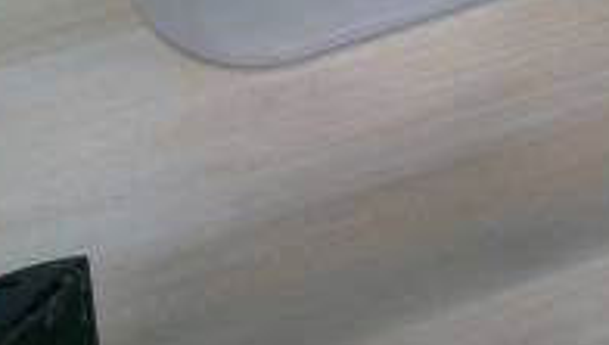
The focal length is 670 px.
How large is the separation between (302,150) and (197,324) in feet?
0.14

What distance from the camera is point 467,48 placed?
0.490 feet

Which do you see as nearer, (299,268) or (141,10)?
(299,268)

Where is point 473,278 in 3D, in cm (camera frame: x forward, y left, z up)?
(12.9, -3.4, -2.1)

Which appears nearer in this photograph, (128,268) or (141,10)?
(128,268)

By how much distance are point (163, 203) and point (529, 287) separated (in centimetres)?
7.5

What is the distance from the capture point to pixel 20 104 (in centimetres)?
14.8

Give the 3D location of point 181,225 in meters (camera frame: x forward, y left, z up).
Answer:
(0.136, 0.024, -0.011)

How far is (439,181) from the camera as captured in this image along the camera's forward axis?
13.8cm

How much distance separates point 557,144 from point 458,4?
3.9cm

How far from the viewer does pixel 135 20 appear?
15.5cm

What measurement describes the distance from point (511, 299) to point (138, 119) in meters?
0.09

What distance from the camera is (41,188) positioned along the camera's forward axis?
14.0 centimetres

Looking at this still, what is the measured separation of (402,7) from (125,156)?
6.8 centimetres

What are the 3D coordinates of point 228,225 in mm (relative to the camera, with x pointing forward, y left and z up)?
(136, 15, -11)

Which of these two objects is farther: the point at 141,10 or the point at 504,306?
the point at 141,10

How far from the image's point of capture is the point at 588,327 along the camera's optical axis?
124mm

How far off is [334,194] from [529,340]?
4.8cm

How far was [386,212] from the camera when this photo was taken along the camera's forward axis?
5.33 inches

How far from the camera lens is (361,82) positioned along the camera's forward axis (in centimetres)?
14.7

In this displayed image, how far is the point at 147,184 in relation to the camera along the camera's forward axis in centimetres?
14.0
